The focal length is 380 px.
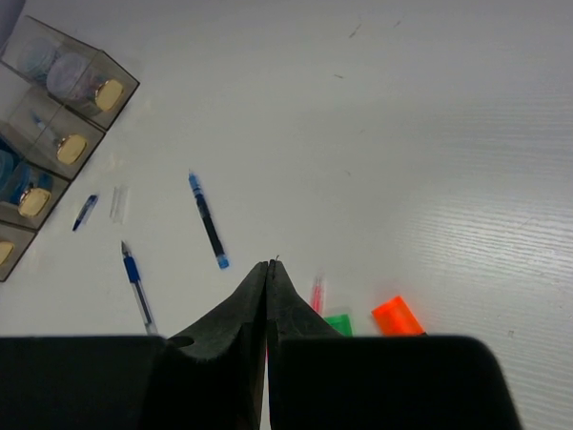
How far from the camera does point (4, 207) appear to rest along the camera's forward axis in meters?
0.44

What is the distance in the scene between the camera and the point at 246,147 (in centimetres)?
39.8

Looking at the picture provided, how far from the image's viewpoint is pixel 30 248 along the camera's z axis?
0.48m

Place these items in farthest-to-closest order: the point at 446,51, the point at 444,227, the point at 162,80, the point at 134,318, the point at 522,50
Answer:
the point at 162,80
the point at 134,318
the point at 446,51
the point at 522,50
the point at 444,227

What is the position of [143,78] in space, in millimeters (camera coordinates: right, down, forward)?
(-189, -180, 496)

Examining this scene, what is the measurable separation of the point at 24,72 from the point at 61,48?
0.06 meters

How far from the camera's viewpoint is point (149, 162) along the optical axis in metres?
0.44

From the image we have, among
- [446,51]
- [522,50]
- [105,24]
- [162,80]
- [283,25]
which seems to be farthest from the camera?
[105,24]

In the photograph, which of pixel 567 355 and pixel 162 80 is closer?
pixel 567 355

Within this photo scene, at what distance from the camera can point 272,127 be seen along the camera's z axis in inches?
15.47

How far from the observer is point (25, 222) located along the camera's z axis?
462 millimetres

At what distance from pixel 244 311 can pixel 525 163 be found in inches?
11.29

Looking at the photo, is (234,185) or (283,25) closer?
(234,185)

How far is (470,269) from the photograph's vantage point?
284 mm

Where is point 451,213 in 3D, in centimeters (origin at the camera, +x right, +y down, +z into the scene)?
(13.2, -0.1, 30.1)

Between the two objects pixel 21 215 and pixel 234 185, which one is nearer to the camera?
pixel 234 185

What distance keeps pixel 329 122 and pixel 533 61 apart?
0.580ft

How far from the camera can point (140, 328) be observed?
377 millimetres

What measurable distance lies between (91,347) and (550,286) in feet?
1.01

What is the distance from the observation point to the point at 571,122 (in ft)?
0.95

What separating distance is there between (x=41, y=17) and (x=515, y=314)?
814mm

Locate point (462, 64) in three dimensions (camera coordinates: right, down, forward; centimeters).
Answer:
(15.7, -13.4, 33.7)

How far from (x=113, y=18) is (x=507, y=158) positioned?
570 millimetres
